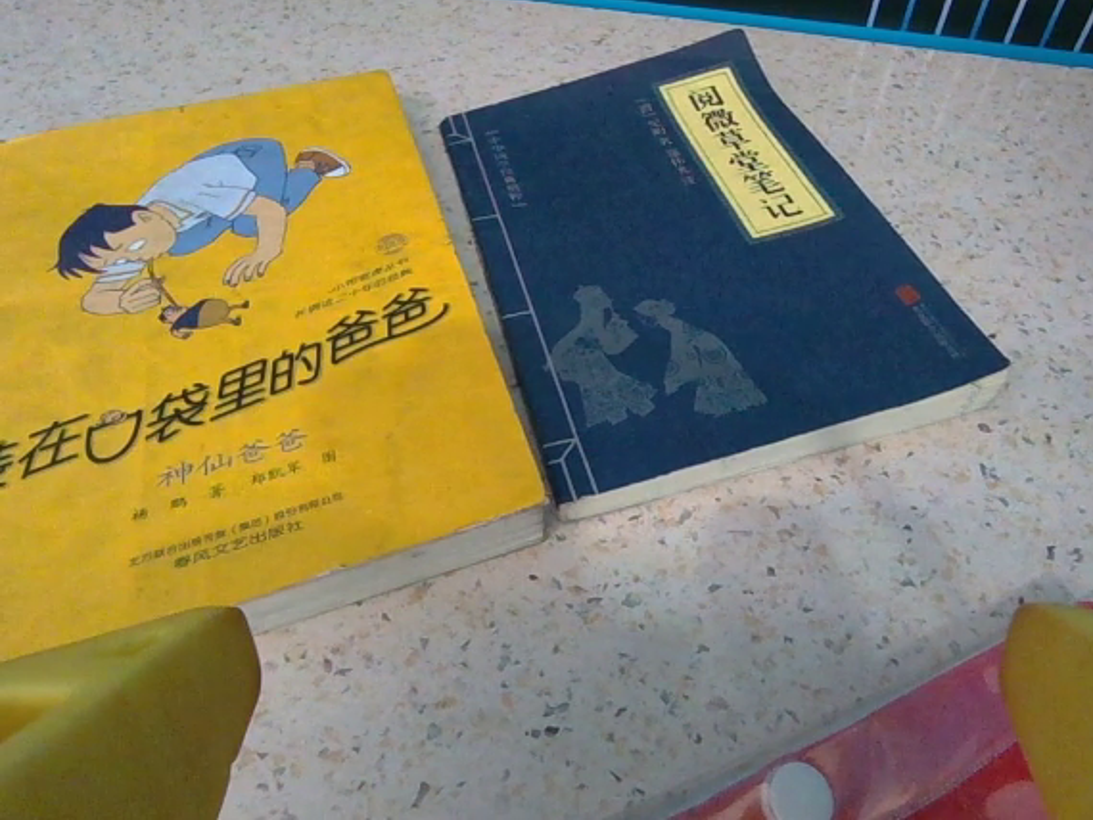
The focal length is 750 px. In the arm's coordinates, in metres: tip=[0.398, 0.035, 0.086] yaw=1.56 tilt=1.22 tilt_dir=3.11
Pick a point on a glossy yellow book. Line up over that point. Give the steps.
Glossy yellow book: pixel (231, 380)
Spot straight below the gripper: (606, 803)
Gap right in the picture ≈ -0.101 m
Gap up in the picture ≈ 0.094 m
Picture right, in the arm's axes = (cos(yaw), sin(yaw)) = (cos(1.56), sin(1.56)) = (0.011, 1.000)
Picture up, in the arm's axes = (-sin(yaw), cos(yaw)) = (-1.000, 0.011)
Move = gap right × picture right + gap up × picture up = -0.101 × (0.011, 1.000) + 0.094 × (-1.000, 0.011) = (-0.095, -0.100) m
New position = tip + move = (0.398, 0.035) + (-0.095, -0.100) = (0.303, -0.065) m
Length of the move = √((-0.095)² + (-0.100)²) = 0.138 m
Lined up already (within 0.02 m)? 0.138 ≥ 0.02, so no
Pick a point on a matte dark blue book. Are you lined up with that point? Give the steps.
Matte dark blue book: pixel (710, 265)
Spot straight below the gripper: (606, 803)
Gap right in the picture ≈ 0.031 m
Gap up in the picture ≈ 0.152 m
Picture right, in the arm's axes = (cos(yaw), sin(yaw)) = (cos(1.56), sin(1.56)) = (0.011, 1.000)
Picture up, in the arm's axes = (-sin(yaw), cos(yaw)) = (-1.000, 0.011)
Move = gap right × picture right + gap up × picture up = 0.031 × (0.011, 1.000) + 0.152 × (-1.000, 0.011) = (-0.152, 0.033) m
New position = tip + move = (0.398, 0.035) + (-0.152, 0.033) = (0.246, 0.068) m
Length of the move = √((-0.152)² + 0.033²) = 0.156 m
Lined up (within 0.02 m)? 0.156 ≥ 0.02, so no
